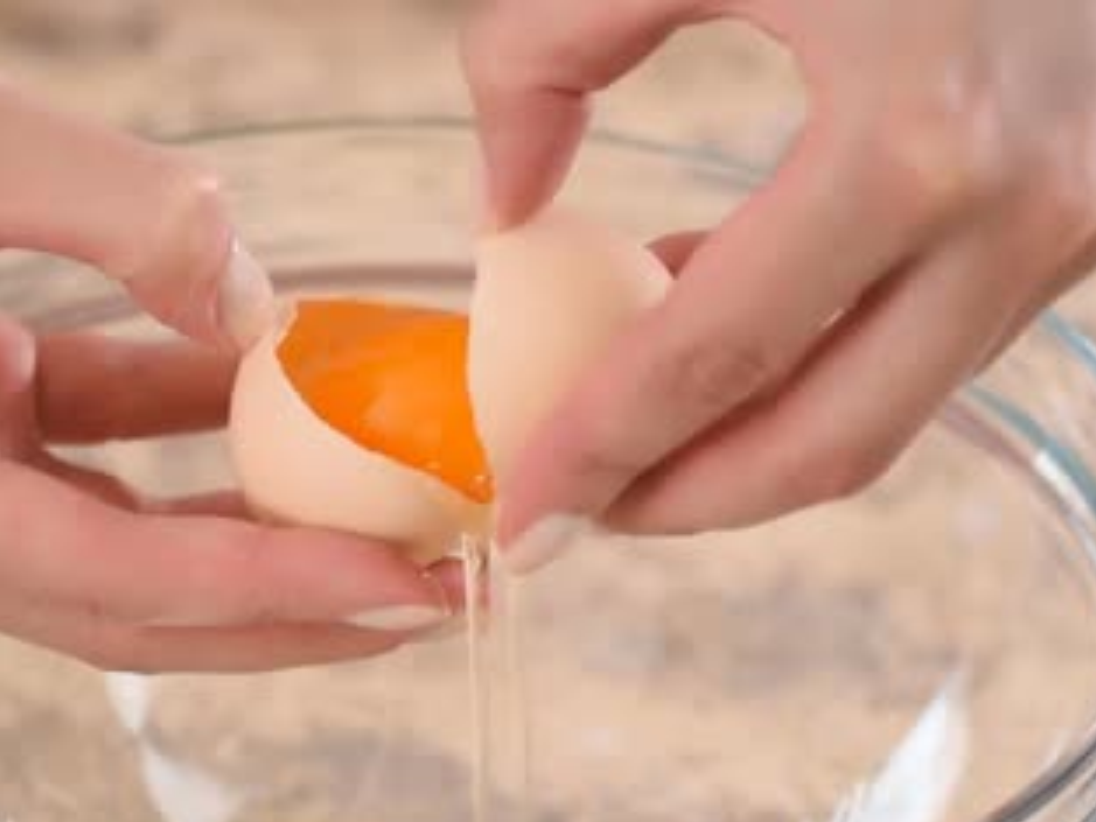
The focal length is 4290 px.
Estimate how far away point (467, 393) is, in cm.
59.7
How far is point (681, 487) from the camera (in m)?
0.561
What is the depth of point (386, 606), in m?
0.574
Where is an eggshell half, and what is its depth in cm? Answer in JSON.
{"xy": [548, 320], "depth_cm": 58.5}
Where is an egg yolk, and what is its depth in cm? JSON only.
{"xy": [390, 383], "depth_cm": 60.2}
